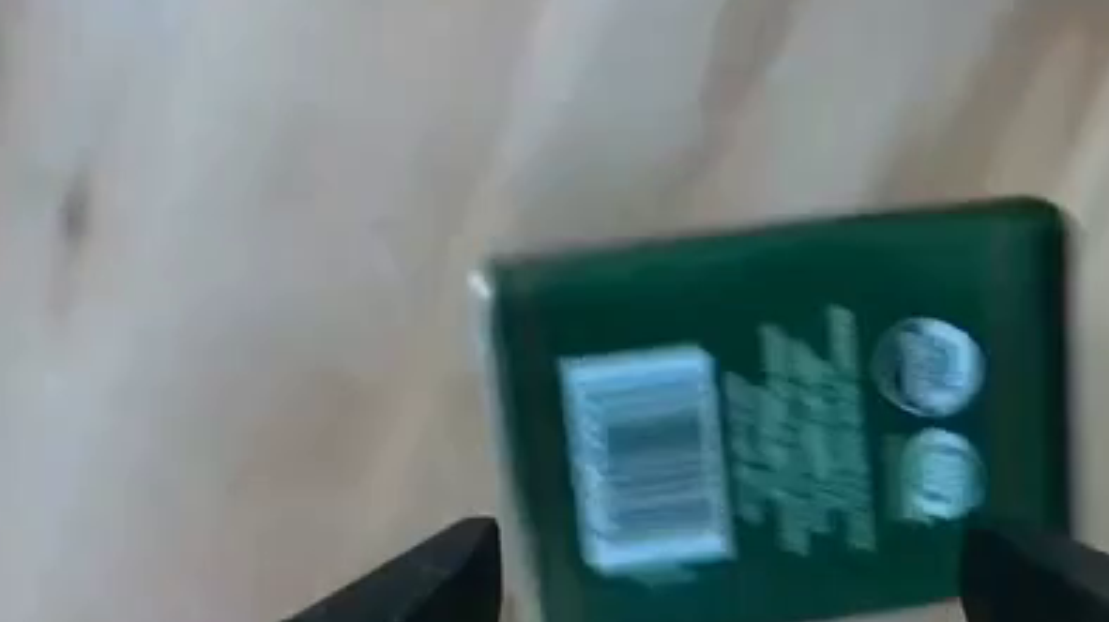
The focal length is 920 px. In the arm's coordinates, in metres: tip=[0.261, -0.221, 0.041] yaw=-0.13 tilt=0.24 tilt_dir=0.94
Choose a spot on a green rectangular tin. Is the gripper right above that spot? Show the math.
Green rectangular tin: pixel (778, 417)
Going straight down, the gripper lands at: (696, 510)
Gap right in the picture: about 0.011 m
Gap up in the picture: about 0.013 m
Picture right, in the arm's axes = (cos(yaw), sin(yaw)) = (cos(-0.13), sin(-0.13)) = (0.992, -0.130)
Picture up, in the arm's axes = (-sin(yaw), cos(yaw)) = (0.130, 0.992)
Move = gap right * picture right + gap up * picture up = 0.011 * (0.992, -0.130) + 0.013 * (0.130, 0.992) = (0.013, 0.011) m
New position = tip + move = (0.261, -0.221) + (0.013, 0.011) = (0.274, -0.210) m
Length of the move = sqrt(0.013^2 + 0.011^2) = 0.017 m
Lined up (within 0.02 m)? 0.017 < 0.02, so yes
